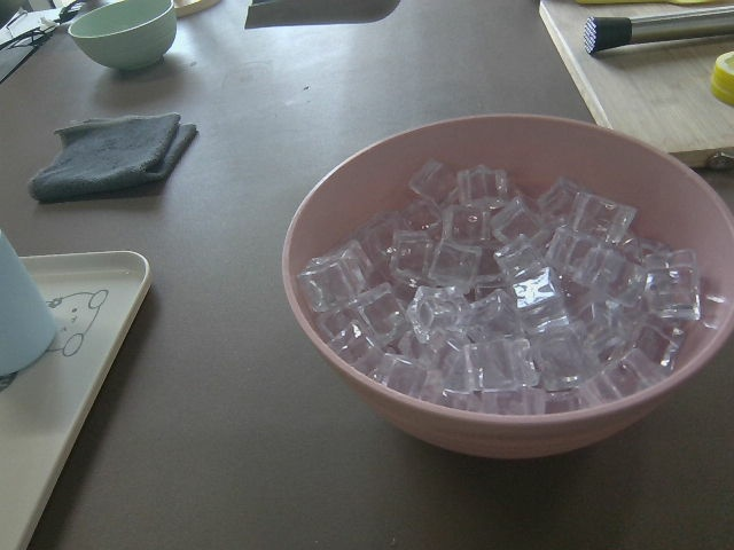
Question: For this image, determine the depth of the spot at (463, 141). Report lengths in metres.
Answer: 0.318 metres.

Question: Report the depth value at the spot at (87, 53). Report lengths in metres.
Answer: 0.658 metres.

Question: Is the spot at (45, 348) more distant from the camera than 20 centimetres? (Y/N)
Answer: Y.

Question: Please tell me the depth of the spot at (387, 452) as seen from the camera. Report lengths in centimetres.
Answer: 27.9 centimetres.

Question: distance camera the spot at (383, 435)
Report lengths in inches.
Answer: 11.2 inches.

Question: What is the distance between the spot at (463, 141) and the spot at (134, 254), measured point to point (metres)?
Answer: 0.251 metres.

